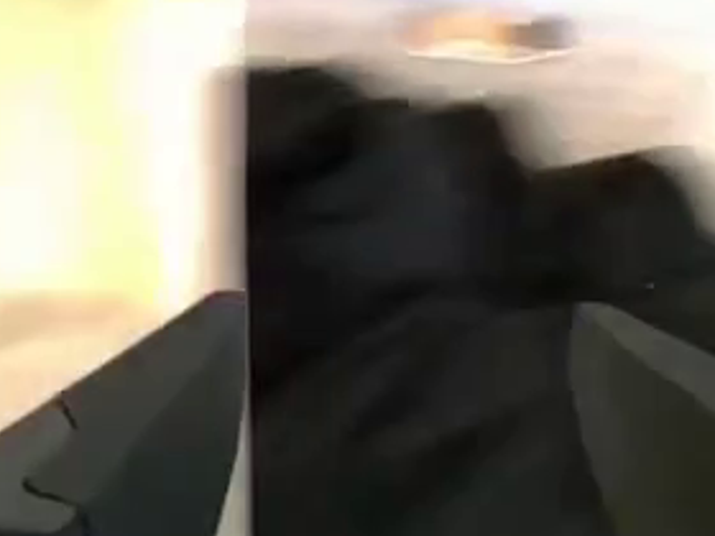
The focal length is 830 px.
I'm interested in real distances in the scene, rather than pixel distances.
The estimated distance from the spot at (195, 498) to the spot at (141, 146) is 0.490 m.
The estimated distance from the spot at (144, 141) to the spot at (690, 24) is 0.341 m.
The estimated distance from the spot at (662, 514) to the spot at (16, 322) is 0.455 m.
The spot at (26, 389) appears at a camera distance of 0.464 m.
